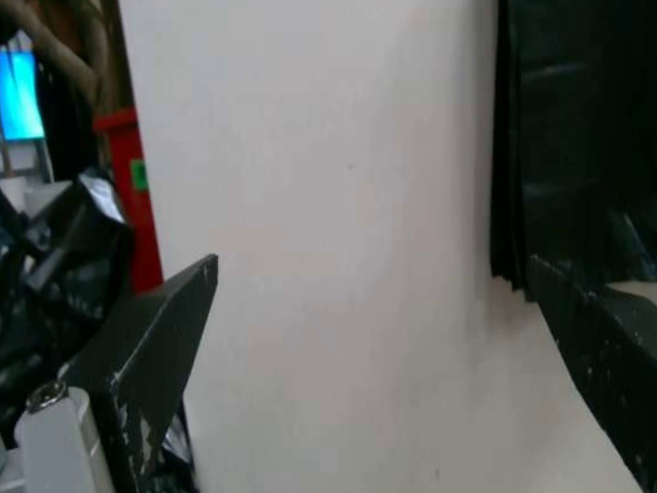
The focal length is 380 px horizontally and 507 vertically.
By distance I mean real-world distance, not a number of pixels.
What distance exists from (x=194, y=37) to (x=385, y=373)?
0.390 m

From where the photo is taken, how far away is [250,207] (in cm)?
47.8

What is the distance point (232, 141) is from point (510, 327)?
0.378 m

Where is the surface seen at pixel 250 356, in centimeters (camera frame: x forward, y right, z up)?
(51.5, -10.7, -11.3)

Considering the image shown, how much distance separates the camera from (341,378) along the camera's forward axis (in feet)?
1.621

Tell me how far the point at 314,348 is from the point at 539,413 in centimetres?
28.9

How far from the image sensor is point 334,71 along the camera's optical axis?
42.9cm

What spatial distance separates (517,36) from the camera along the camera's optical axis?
1.112 ft

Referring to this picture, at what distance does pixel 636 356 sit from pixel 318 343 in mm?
430

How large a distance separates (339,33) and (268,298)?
0.257 m

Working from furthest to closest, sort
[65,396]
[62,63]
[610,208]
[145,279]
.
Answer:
[62,63]
[145,279]
[610,208]
[65,396]

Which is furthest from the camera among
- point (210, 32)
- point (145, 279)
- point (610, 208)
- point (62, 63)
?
point (62, 63)

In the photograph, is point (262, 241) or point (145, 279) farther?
point (145, 279)

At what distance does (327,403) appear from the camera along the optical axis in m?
0.504

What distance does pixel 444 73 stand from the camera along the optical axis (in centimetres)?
40.6

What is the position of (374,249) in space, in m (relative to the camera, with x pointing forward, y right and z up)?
(0.456, 0.055, -0.003)

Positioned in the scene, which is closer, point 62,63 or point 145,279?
point 145,279

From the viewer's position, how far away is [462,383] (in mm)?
465

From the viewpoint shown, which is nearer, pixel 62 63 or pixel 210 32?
pixel 210 32

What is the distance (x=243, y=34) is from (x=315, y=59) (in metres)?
0.089

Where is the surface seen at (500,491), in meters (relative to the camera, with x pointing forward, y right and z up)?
(0.482, 0.227, -0.244)

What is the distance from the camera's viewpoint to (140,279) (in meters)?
0.667

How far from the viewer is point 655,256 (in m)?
0.357
